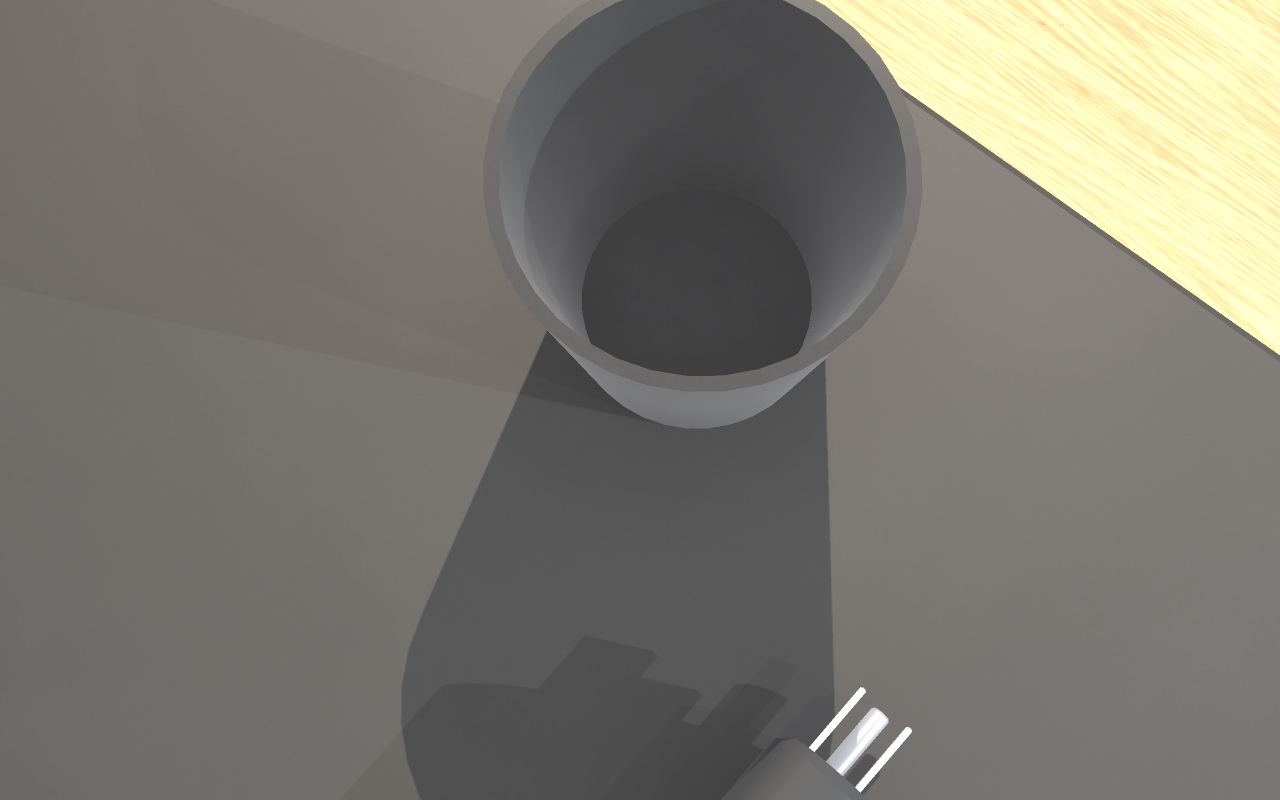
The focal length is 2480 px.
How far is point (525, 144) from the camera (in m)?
0.488
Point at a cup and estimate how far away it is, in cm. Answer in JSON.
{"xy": [702, 196], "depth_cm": 56.8}
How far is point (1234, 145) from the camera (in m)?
1.324
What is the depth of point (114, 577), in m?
0.556
